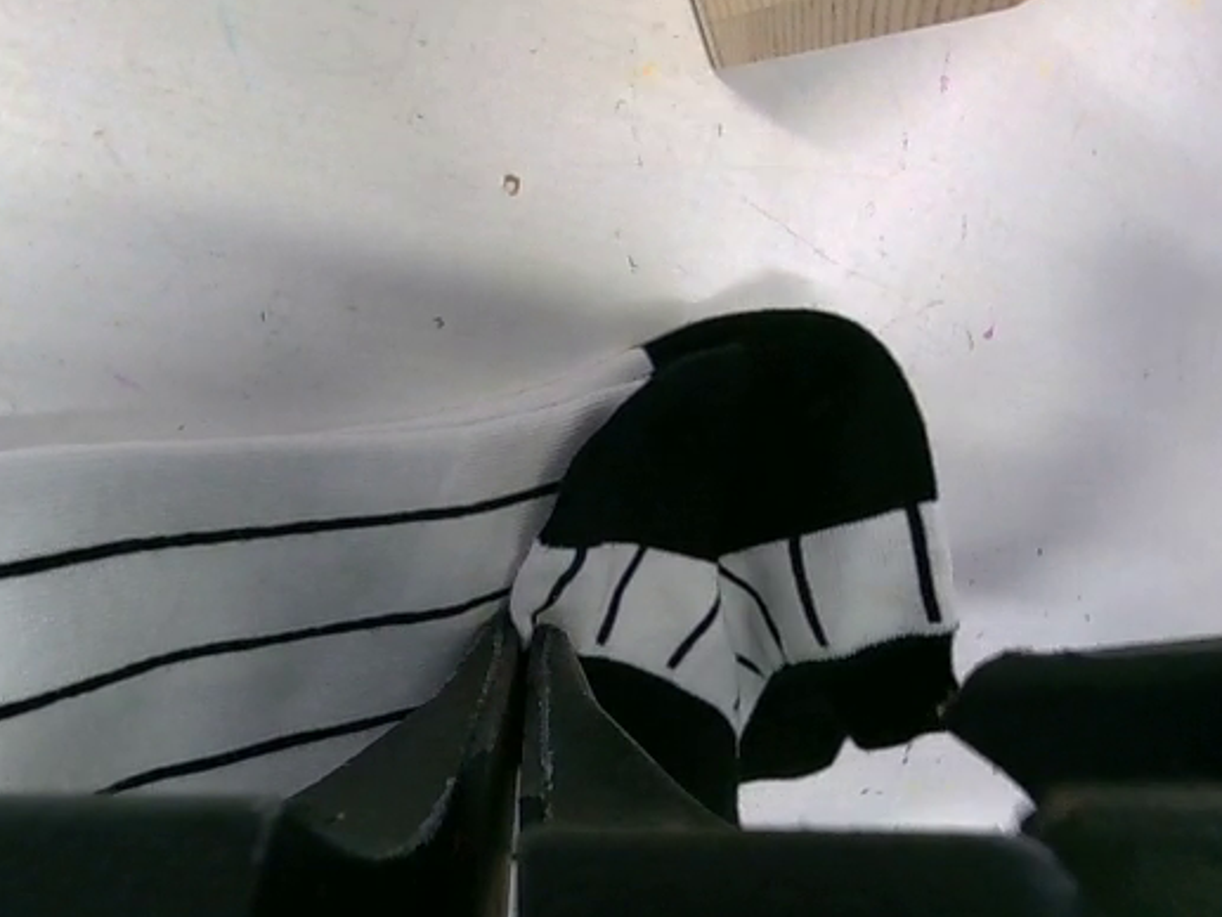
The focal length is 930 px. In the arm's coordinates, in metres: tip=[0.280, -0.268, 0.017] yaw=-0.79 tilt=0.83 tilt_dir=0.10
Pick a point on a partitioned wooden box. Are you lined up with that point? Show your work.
Partitioned wooden box: pixel (759, 10)
Where the gripper would land if it went straight down: (503, 631)
Error right in the picture ≈ 0.034 m
Error up in the picture ≈ 0.095 m
Picture right, in the arm's axes = (cos(yaw), sin(yaw)) = (cos(-0.79), sin(-0.79)) = (0.704, -0.710)
Picture up, in the arm's axes = (-sin(yaw), cos(yaw)) = (0.710, 0.704)
Move = error right × picture right + error up × picture up = 0.034 × (0.704, -0.710) + 0.095 × (0.710, 0.704) = (0.091, 0.043) m
Goal = tip + move = (0.280, -0.268) + (0.091, 0.043) = (0.371, -0.225) m
Distance to move = √(0.091² + 0.043²) = 0.101 m
Lined up (within 0.02 m)? 0.101 ≥ 0.02, so no
